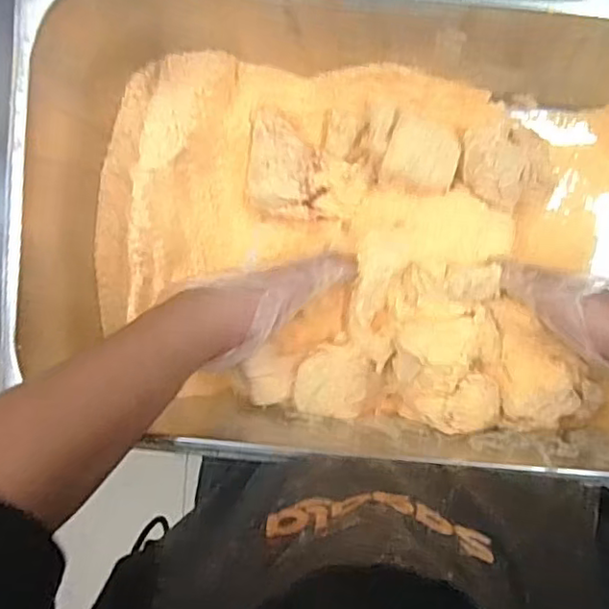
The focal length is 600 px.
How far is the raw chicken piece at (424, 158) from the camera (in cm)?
46.8
